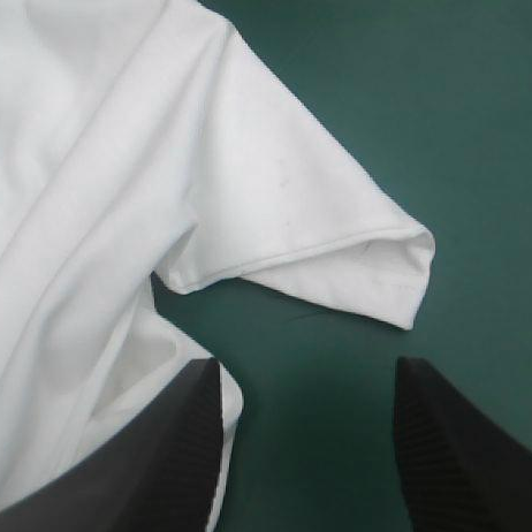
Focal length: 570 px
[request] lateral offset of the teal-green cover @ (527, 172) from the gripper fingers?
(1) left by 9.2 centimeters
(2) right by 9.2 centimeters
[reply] 2
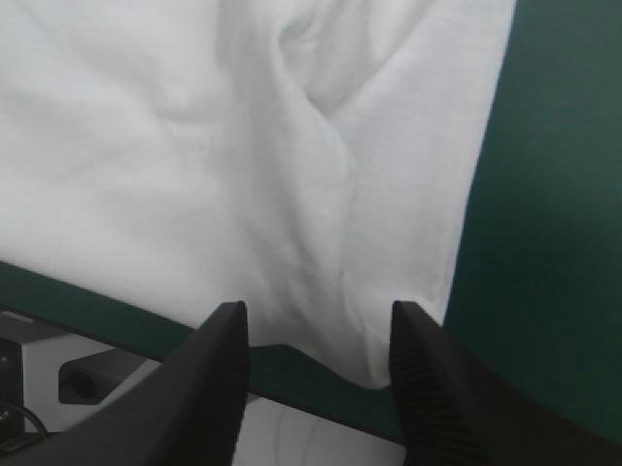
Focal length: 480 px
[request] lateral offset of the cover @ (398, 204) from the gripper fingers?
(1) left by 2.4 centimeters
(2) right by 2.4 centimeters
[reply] 2
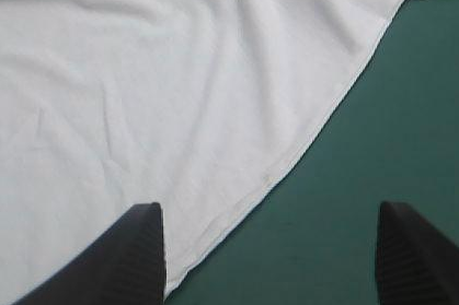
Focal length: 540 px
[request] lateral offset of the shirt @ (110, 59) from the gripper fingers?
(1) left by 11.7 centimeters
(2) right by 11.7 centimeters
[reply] 1
